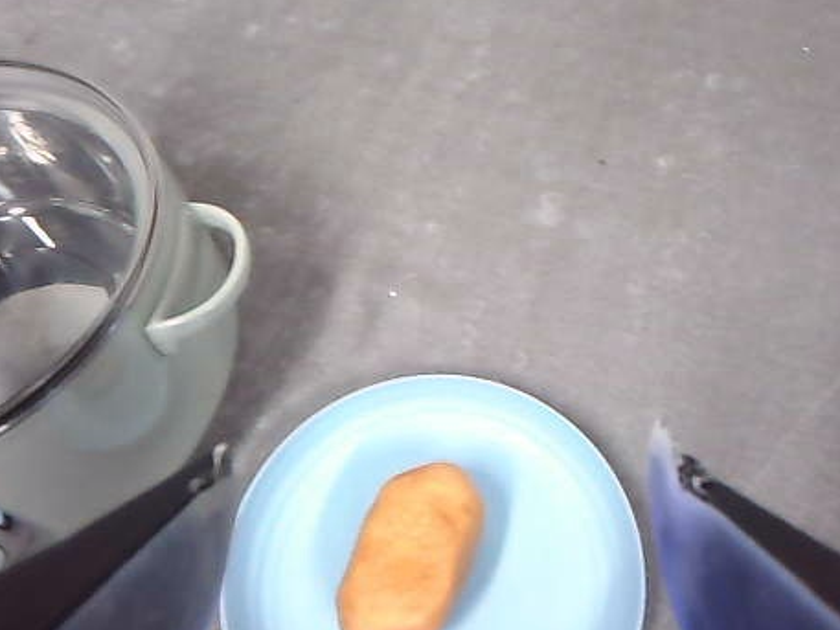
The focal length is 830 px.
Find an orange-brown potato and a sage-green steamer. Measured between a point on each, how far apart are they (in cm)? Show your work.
Orange-brown potato: at (408, 555), depth ≈ 35.9 cm
Sage-green steamer: at (171, 355), depth ≈ 37.9 cm
Difference across the image ≈ 13.9 cm
Depth difference = 37.9 - 35.9 = 2.0 cm
Distance = √(difference across the image² + depth difference²) = √(13.9² + 2.0²) = 14.0 cm
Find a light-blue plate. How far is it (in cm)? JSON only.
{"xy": [561, 607], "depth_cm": 39.5}
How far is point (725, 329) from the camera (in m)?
0.472
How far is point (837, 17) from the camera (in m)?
0.597
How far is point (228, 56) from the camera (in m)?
0.620
